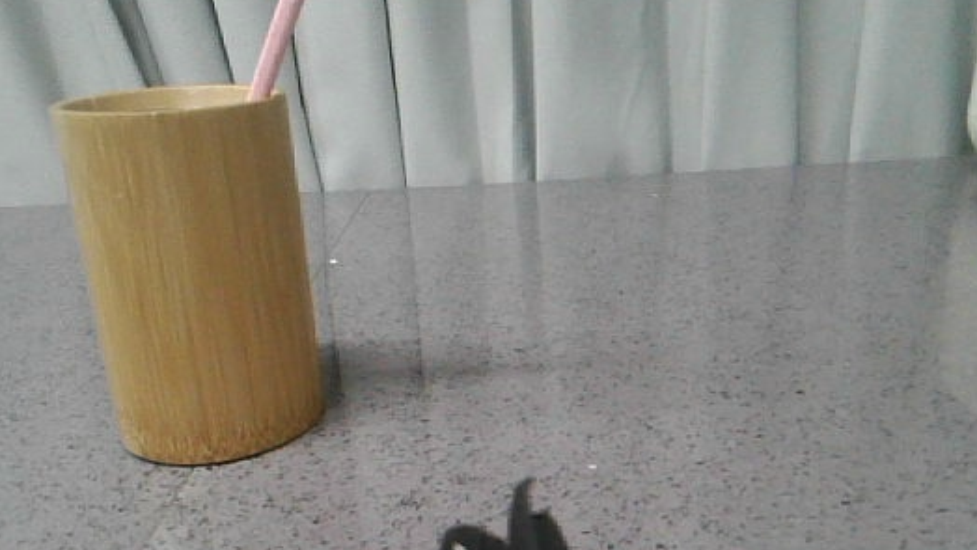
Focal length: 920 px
The span of the holder at (194, 273) along its longest direction is 6in.
The holder at (194, 273) sits 13in from the camera.
Measured across, the holder at (194, 273) comes to 3in.
